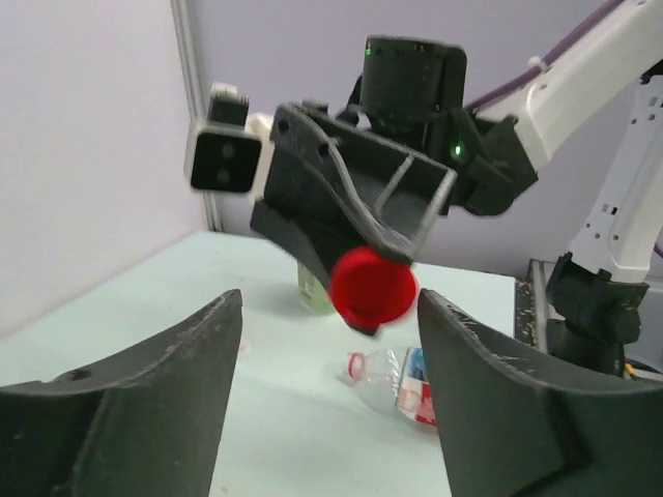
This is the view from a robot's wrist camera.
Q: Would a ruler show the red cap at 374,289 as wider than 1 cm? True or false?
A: True
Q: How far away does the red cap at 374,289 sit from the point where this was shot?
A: 15 cm or so.
